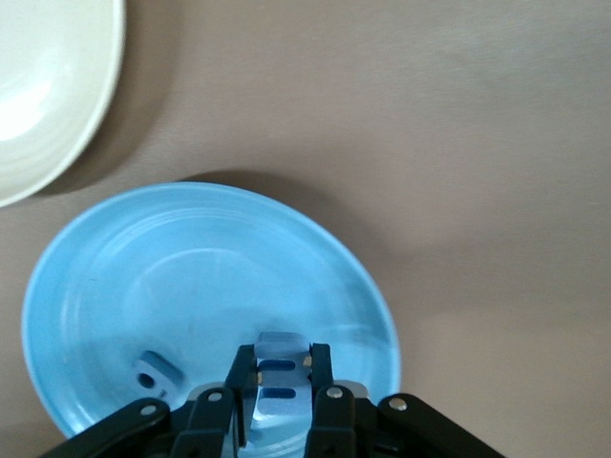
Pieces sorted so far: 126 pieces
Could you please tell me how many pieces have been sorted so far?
126 pieces
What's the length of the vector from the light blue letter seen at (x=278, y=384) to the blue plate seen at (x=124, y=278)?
4.5in
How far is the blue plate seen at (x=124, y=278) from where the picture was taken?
8.2in
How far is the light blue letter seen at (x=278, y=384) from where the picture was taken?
5.9in
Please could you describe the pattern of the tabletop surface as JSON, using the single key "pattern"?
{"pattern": "plain"}
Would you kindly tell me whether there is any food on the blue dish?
No, there is no food on the blue dish.
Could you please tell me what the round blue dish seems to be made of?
Plastic
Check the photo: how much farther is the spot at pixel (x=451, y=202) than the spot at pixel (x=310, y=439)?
3.9in
